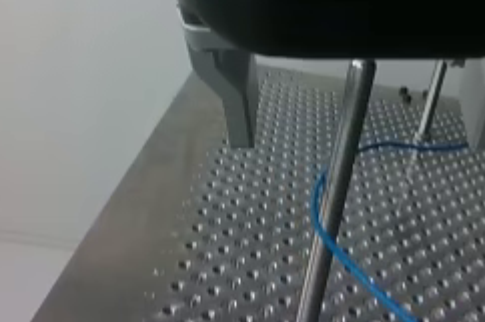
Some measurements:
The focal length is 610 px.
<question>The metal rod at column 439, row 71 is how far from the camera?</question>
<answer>It's roughly 59 cm from the lens.</answer>
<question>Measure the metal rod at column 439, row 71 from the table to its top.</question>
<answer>It's 8 cm tall.</answer>
